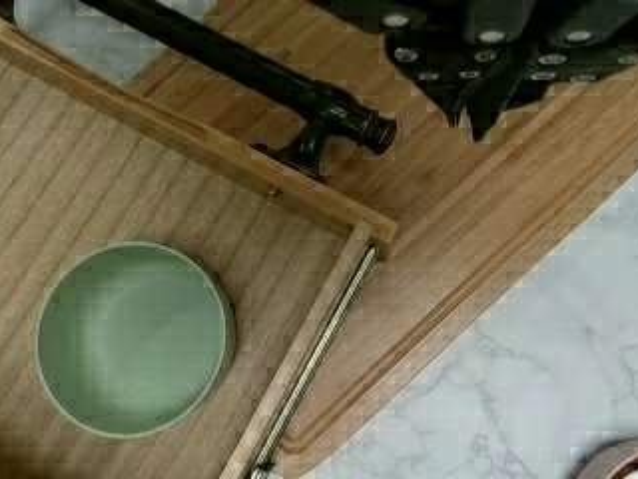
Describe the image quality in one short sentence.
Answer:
The image is somewhat soft, with visible blocky compression artifacts.
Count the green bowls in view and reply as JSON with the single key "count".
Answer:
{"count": 1}
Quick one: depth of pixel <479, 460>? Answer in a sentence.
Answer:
The camera sees pixel <479, 460> at a depth of 42.1 cm.
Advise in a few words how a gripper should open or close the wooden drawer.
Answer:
Grip the black bar handle and move it gently along its rails.
